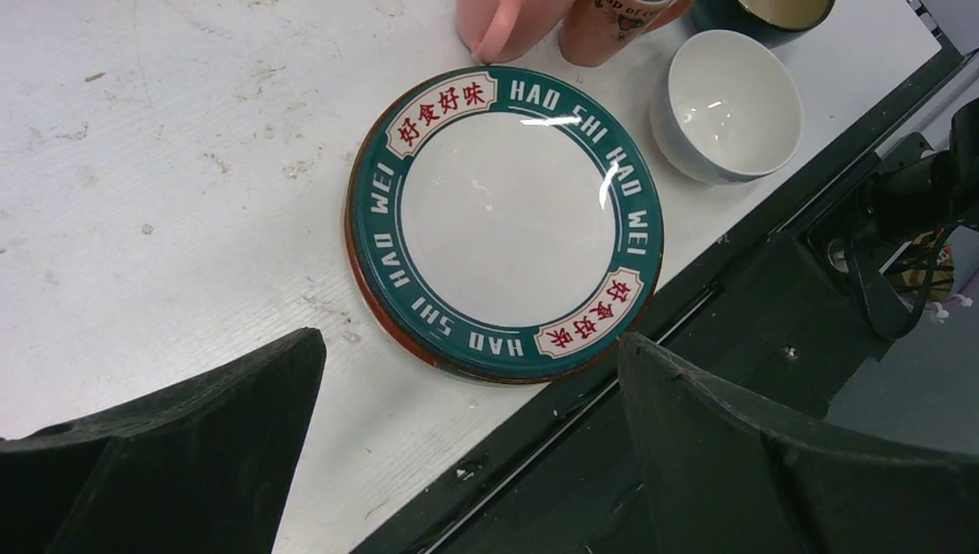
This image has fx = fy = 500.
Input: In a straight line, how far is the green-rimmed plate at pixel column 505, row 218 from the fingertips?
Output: 19.8 centimeters
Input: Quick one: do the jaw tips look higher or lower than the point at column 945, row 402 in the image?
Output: Higher
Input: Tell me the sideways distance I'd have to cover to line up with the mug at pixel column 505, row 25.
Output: Right: 1.4 centimeters
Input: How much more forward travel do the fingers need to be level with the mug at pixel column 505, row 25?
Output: 26.0 centimeters
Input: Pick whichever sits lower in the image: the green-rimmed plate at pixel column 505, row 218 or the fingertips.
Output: The fingertips
